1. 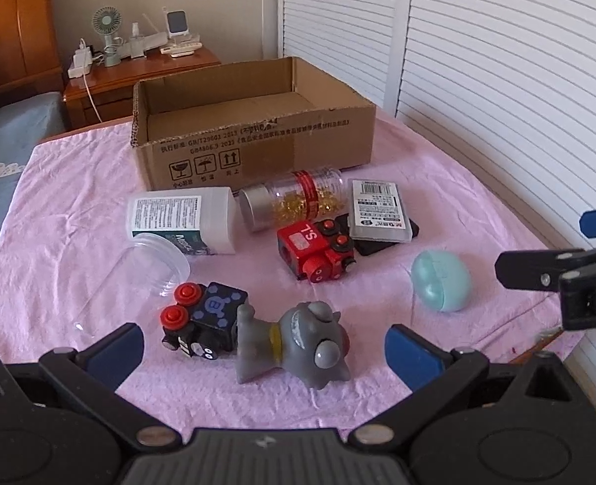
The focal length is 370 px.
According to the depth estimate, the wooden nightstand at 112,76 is 905 millimetres from the camera.
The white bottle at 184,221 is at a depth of 262 millimetres.
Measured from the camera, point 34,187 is 386 millimetres away.
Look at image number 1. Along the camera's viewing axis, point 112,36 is 968 millimetres out.
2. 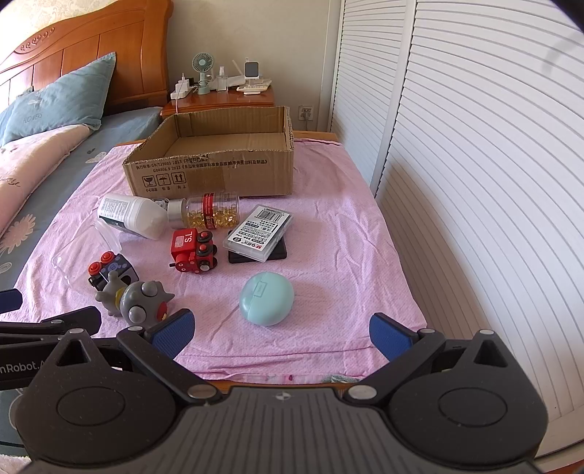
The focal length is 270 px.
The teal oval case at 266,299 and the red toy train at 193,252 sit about 101 millimetres from each other.
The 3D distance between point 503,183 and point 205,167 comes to 450 millimetres.
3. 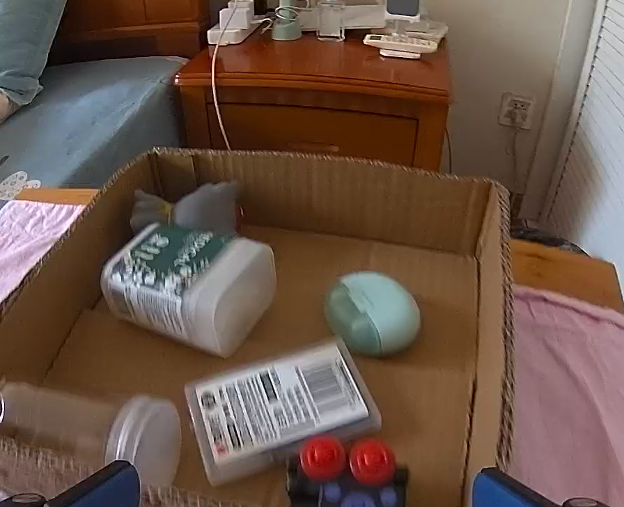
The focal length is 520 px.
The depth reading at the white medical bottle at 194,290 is 261 millimetres.
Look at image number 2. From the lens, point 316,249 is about 334 millimetres away.
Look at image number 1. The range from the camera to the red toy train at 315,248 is 284 millimetres.
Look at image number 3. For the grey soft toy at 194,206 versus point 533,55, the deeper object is point 533,55.
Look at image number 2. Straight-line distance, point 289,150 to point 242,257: 159 millimetres.
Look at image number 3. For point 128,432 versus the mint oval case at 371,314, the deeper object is the mint oval case at 371,314.
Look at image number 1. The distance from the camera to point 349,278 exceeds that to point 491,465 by 251 millimetres.
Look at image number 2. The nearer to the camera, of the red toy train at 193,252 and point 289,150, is the red toy train at 193,252.
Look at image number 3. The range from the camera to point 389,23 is 975 millimetres.
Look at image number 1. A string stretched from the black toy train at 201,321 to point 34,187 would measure 340 millimetres.
